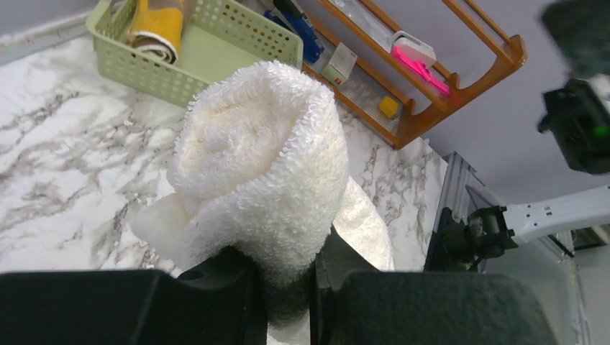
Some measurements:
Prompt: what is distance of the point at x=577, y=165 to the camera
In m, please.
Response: 0.332 m.

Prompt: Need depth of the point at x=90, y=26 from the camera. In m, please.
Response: 0.380 m.

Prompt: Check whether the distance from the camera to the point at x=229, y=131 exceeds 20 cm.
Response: No.

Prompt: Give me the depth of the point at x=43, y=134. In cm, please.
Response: 37.7 cm.

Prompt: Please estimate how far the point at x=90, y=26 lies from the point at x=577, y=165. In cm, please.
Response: 58.7 cm.

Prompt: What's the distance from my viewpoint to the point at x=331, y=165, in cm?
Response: 8.9 cm.

